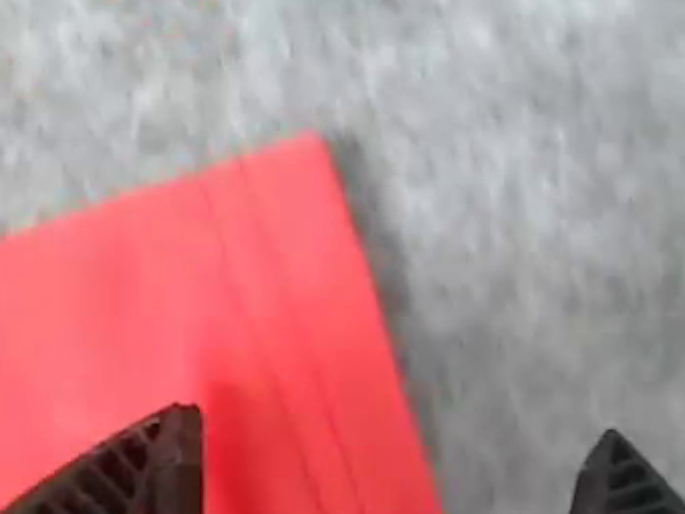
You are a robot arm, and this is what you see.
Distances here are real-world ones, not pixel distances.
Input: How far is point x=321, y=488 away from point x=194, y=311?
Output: Around 0.032 m
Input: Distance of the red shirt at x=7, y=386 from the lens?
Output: Around 0.128 m
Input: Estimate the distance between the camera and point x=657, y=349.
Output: Around 0.136 m
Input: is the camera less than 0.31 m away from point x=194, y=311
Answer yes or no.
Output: Yes
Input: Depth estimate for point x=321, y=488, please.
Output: Around 0.132 m
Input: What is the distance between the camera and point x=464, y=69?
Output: Around 0.129 m
